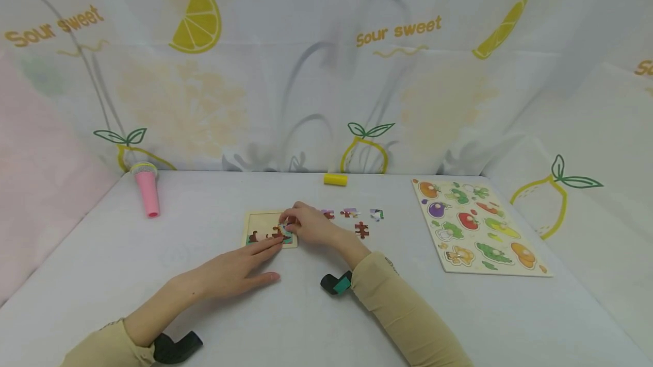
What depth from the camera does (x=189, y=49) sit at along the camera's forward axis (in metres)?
0.440

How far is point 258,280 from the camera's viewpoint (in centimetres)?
38.7

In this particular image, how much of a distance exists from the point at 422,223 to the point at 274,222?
32.7 centimetres

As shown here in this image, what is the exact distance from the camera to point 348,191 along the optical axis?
607 mm

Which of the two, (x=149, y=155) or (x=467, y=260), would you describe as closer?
(x=467, y=260)

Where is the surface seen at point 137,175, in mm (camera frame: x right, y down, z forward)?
(-423, -20, 555)

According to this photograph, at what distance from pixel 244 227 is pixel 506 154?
67.1 cm

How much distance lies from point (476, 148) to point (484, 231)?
252mm

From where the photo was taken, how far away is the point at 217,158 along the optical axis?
61.0 cm

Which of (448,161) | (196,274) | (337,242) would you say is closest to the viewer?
(196,274)

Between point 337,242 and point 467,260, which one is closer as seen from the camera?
point 337,242

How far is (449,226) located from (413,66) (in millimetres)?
386

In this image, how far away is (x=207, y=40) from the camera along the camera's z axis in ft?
1.432

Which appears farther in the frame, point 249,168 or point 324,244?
point 249,168

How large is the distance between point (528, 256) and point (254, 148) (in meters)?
0.650

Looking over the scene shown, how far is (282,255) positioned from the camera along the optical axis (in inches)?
18.22

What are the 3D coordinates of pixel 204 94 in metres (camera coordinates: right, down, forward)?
(-0.246, -0.200, 0.497)

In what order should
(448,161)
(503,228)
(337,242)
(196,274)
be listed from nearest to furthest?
(196,274), (337,242), (503,228), (448,161)

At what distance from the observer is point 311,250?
0.473m

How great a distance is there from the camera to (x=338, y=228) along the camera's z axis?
42.6cm

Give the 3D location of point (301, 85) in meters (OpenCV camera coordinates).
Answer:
(-0.051, -0.226, 0.505)

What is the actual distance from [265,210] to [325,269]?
197 mm

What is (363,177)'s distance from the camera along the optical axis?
2.160 ft
